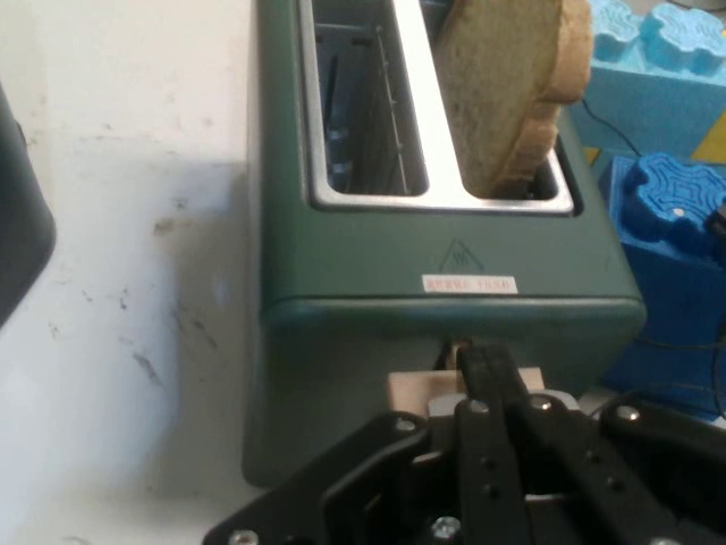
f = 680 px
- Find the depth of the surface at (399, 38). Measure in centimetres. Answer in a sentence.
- The surface at (399, 38) lies at roughly 28.3 centimetres from the camera.
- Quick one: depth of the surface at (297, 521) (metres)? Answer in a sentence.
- The distance between the lens and the surface at (297, 521) is 0.107 metres.
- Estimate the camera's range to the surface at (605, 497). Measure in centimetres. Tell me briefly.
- The depth of the surface at (605, 497) is 10.4 centimetres.
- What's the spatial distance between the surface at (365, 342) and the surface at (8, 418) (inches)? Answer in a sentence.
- The direct distance between the surface at (365, 342) and the surface at (8, 418) works out to 7.9 inches.
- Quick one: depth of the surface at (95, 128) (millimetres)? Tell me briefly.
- The surface at (95, 128) is at a depth of 436 millimetres.
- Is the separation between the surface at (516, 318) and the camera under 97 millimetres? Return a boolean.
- False
